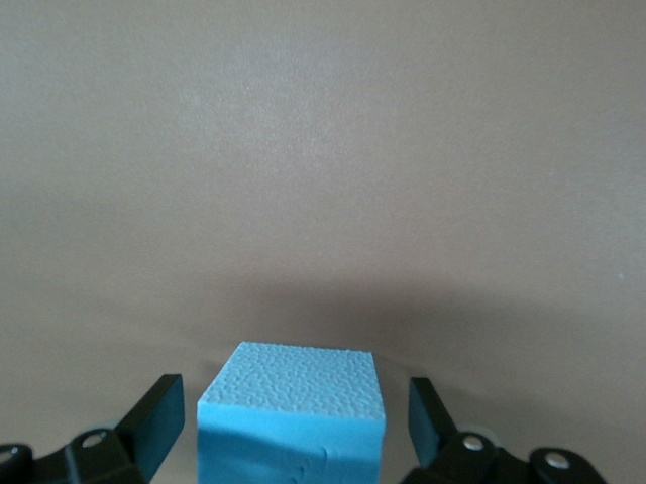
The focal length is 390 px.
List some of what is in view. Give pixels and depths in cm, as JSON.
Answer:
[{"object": "blue block", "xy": [292, 413], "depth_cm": 12.2}]

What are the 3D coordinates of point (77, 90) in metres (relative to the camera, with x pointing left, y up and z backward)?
(0.113, 0.070, -0.175)

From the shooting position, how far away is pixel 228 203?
177 mm

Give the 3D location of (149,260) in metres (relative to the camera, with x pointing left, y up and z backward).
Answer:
(0.081, -0.008, -0.180)

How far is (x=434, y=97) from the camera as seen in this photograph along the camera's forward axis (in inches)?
6.71

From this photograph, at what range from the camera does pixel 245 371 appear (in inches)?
5.88

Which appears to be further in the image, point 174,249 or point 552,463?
point 174,249

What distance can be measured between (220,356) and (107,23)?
6.27 inches

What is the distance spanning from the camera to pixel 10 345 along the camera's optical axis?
0.185m

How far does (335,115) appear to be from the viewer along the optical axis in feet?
0.566

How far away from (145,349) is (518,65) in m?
0.212

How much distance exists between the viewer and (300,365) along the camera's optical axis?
0.521 feet

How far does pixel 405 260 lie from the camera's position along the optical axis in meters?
0.176

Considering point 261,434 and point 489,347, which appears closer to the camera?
point 261,434

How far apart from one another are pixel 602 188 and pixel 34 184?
256 millimetres

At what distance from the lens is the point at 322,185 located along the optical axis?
6.88 inches

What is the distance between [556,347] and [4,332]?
10.16 inches

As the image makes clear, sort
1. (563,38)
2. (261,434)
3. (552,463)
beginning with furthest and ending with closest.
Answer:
(563,38) → (261,434) → (552,463)
